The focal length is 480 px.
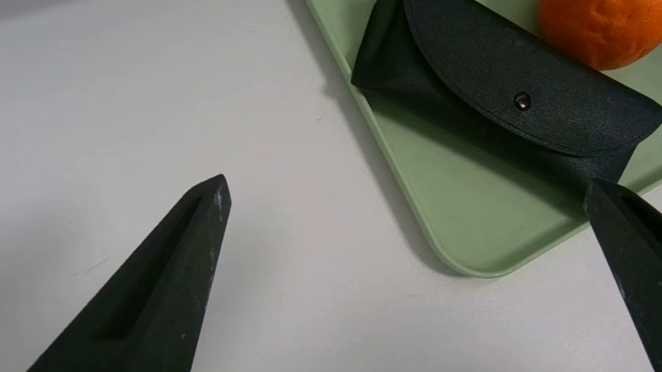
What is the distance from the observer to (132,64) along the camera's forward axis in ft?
0.836

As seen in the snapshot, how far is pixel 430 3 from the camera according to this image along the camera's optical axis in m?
0.242

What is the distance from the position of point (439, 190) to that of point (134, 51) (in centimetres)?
17.5

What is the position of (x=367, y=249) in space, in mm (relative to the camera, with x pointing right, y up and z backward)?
(20, -33, -249)

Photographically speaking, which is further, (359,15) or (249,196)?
(359,15)

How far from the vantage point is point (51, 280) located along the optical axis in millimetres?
224

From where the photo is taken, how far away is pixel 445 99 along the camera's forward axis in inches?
9.38

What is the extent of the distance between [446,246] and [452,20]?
116 millimetres

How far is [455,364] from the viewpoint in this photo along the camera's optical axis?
241 millimetres

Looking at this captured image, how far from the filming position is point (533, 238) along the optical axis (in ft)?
0.859

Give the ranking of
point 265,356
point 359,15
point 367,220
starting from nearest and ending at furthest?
point 265,356, point 367,220, point 359,15

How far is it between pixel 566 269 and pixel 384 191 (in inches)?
4.57

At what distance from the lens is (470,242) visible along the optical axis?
25.5cm

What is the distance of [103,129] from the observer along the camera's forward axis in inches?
9.62

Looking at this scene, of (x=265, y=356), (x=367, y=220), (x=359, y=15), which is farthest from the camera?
(x=359, y=15)

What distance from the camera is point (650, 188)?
27.5 cm

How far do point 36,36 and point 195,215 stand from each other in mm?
200

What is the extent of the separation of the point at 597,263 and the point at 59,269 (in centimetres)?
28.3

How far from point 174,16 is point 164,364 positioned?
225mm

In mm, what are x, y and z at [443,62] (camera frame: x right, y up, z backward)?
(56, 61, -235)

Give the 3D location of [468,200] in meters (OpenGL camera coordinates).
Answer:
(0.077, -0.008, -0.261)

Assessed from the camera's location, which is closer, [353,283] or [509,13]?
[353,283]
